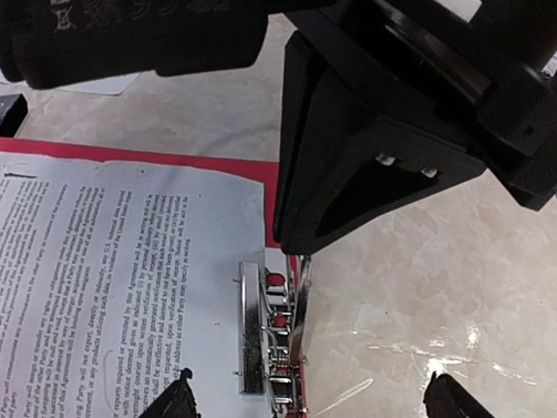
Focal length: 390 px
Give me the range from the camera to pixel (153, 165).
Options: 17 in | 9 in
9 in
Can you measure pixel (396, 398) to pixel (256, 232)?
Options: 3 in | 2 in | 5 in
5 in
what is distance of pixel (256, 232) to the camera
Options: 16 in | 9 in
9 in
